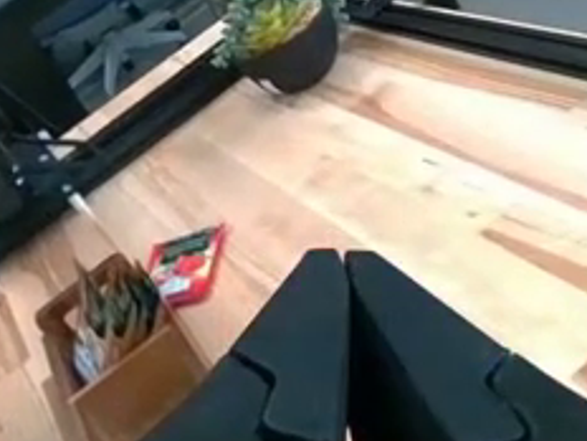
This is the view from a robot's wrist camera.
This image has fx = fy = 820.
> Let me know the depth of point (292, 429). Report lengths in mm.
63mm
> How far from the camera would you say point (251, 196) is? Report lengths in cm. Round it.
64cm
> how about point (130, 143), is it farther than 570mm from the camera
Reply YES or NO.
YES
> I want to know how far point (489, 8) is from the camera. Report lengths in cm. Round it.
258cm
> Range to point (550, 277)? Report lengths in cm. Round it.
44cm
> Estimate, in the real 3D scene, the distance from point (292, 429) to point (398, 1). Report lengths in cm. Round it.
72cm
